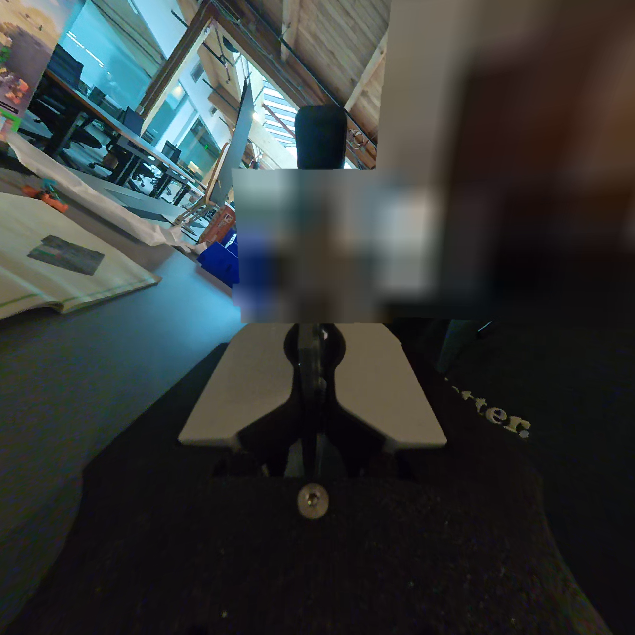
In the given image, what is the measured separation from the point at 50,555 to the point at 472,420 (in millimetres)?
175

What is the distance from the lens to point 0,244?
239 mm

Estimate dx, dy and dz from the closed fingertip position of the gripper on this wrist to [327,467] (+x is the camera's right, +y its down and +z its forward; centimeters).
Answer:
(1.1, 14.8, 10.2)

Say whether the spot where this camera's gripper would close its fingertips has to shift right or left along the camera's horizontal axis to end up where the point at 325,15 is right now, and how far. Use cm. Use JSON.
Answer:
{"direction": "right", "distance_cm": 10.0}

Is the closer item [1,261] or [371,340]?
[371,340]

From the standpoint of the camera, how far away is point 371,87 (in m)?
3.73

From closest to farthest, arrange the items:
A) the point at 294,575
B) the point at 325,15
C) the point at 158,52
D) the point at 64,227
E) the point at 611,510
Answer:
the point at 294,575 < the point at 611,510 < the point at 64,227 < the point at 325,15 < the point at 158,52

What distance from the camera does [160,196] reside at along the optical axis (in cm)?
457.1

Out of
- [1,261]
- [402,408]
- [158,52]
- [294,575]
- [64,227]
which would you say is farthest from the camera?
[158,52]

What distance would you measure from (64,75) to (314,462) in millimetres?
4303

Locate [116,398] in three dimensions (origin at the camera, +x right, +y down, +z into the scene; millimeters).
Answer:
(-147, 59, 195)

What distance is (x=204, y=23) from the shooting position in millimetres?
4048

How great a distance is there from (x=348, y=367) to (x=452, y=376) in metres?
0.20

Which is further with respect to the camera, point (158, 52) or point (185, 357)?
point (158, 52)

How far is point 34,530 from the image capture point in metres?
0.12

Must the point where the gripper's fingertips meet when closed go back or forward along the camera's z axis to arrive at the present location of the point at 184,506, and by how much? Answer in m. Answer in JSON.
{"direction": "back", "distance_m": 0.096}

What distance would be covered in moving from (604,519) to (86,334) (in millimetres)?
358

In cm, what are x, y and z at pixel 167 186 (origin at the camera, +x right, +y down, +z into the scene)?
(-260.9, -227.5, 463.4)

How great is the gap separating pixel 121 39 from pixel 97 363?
6.66 meters

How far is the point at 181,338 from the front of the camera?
0.32 meters

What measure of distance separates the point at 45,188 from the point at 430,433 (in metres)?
0.55

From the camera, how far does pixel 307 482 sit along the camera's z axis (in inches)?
2.06

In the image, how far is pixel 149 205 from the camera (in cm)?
102.7

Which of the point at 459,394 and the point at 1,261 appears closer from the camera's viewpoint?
the point at 459,394

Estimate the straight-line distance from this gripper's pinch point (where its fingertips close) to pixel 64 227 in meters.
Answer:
0.40

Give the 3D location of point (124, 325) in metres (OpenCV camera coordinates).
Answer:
(-0.194, 0.008, 0.268)

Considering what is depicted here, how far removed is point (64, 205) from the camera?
0.39 metres
